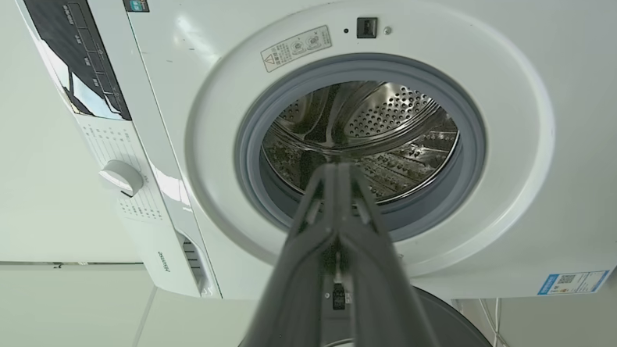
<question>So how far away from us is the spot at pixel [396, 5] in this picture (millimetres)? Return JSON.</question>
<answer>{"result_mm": 381}</answer>
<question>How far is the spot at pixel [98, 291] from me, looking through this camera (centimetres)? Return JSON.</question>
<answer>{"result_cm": 162.1}</answer>
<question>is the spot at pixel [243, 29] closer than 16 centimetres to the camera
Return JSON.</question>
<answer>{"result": false}</answer>
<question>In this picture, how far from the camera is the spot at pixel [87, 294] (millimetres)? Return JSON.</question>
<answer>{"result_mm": 1611}</answer>
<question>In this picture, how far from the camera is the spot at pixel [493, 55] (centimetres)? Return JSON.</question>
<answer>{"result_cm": 41.5}</answer>
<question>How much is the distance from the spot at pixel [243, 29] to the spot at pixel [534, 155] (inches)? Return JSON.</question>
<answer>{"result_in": 16.1}</answer>
